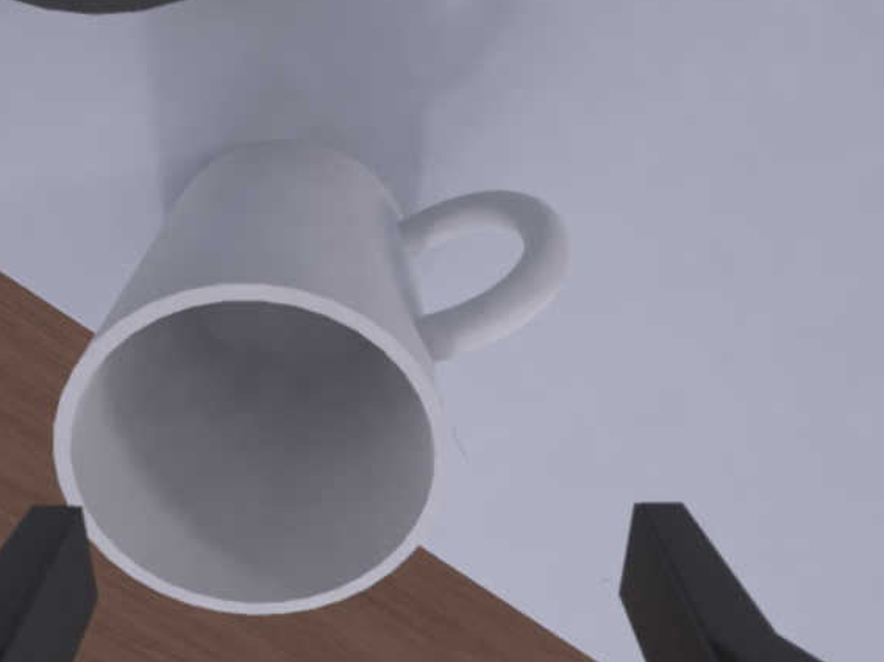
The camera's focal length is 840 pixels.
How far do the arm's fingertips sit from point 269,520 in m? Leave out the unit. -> 0.095
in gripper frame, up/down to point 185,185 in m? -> up: 0.006
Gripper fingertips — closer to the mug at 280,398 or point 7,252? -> mug at 280,398
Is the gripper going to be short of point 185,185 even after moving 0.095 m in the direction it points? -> yes
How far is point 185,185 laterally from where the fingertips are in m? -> left: 0.051
